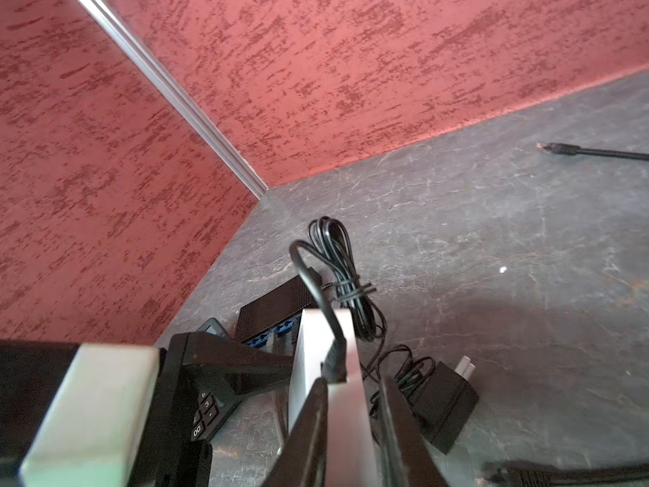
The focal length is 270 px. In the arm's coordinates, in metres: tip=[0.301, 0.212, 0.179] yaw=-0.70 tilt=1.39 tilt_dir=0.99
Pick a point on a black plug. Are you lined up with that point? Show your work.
Black plug: at (445, 399)
Where the gripper would land, going straight down: (363, 403)
Error right in the picture ≈ -0.003 m
Error up in the picture ≈ 0.044 m
Picture right, in the arm's axes = (cos(yaw), sin(yaw)) = (cos(-0.70), sin(-0.70)) = (0.765, -0.644)
Picture up, in the arm's axes = (-sin(yaw), cos(yaw)) = (0.644, 0.765)
Move = error right × picture right + error up × picture up = -0.003 × (0.765, -0.644) + 0.044 × (0.644, 0.765) = (0.026, 0.036) m
New position = tip + move = (0.301, 0.212) + (0.026, 0.036) = (0.327, 0.248) m
Length of the move = √(0.026² + 0.036²) = 0.044 m
Lined up (within 0.02 m)? 0.044 ≥ 0.02, so no
